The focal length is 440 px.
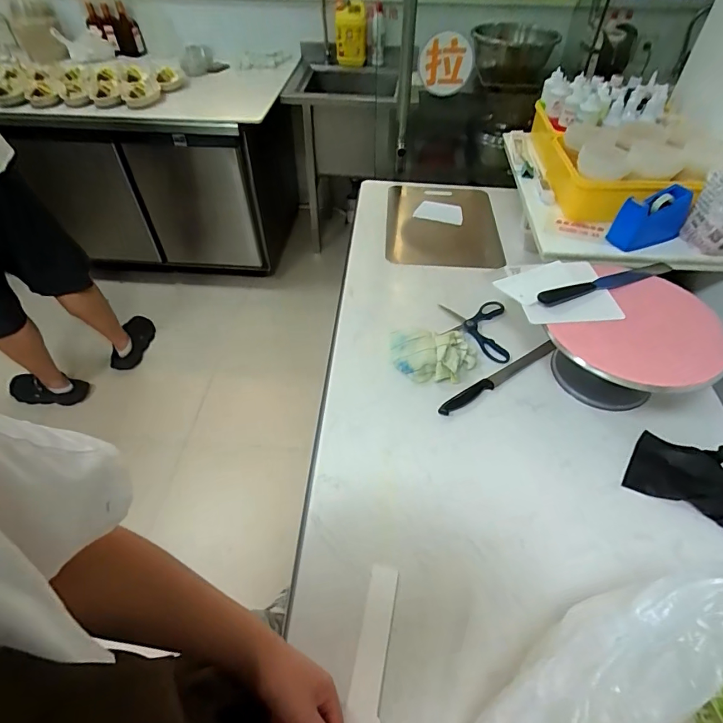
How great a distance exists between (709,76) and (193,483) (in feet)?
7.927

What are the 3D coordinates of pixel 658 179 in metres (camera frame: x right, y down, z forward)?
(0.576, -0.352, 0.845)

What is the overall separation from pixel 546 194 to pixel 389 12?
1756 mm

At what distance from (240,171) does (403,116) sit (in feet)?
3.167

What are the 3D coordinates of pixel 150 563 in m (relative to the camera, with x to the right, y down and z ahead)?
(-0.194, 0.188, 0.402)

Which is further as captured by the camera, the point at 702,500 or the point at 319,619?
the point at 702,500

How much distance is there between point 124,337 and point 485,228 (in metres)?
1.682

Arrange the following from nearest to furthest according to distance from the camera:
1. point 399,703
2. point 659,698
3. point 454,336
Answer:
point 659,698 → point 399,703 → point 454,336

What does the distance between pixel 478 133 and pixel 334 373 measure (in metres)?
1.950

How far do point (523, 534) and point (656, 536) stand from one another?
7.38 inches

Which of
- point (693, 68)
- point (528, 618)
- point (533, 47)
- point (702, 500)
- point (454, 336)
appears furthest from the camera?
point (533, 47)

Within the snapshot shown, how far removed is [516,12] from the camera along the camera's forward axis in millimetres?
2016

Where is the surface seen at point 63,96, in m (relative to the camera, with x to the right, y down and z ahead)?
(-1.277, -1.137, 1.938)

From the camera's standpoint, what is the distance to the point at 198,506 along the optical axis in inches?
85.05

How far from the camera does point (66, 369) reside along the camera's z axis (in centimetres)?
248.2

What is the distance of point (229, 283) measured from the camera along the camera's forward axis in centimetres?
259.1

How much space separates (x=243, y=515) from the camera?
2108mm

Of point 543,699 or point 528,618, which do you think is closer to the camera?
point 543,699

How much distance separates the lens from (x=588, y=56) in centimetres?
180.2

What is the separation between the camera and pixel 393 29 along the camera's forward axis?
2206 millimetres

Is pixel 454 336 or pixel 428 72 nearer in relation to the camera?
pixel 454 336

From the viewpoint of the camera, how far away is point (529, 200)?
0.994 meters

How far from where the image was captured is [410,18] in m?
1.106
